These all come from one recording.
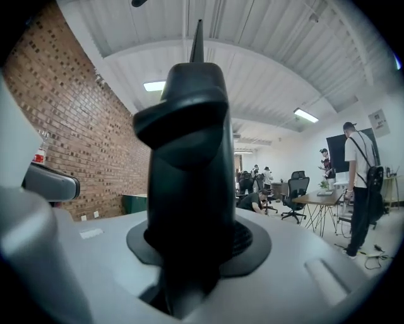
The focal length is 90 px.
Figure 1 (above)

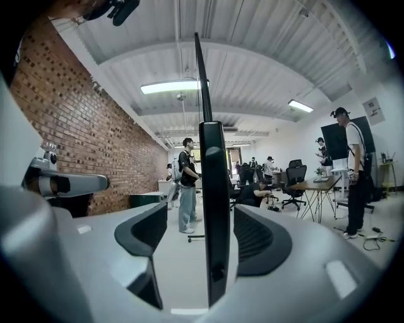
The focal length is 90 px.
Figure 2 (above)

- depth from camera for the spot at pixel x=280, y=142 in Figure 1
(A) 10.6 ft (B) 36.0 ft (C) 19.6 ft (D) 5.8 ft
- A
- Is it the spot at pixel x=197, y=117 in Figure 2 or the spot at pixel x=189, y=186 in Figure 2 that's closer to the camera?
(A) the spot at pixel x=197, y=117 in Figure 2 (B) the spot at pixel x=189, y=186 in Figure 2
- B
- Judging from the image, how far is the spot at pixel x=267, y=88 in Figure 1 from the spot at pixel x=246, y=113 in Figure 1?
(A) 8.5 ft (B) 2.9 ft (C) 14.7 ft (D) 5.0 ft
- B
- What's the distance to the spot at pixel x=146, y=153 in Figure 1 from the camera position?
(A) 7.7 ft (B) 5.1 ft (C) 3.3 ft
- A
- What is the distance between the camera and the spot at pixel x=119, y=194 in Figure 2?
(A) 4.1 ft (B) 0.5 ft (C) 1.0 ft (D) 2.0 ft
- A
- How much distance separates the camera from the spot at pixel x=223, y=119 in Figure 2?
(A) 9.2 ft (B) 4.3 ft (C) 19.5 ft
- A
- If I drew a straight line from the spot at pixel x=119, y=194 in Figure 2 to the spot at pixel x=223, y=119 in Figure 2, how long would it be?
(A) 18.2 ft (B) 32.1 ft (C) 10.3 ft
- C
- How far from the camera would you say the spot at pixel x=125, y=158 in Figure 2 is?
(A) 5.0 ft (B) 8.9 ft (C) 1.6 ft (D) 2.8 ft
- A
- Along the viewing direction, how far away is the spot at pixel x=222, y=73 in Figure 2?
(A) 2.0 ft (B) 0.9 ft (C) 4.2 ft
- C
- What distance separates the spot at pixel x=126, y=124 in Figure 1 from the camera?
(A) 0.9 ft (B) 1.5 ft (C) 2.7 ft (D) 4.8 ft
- D
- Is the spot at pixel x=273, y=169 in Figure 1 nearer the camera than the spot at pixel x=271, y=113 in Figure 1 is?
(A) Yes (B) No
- B
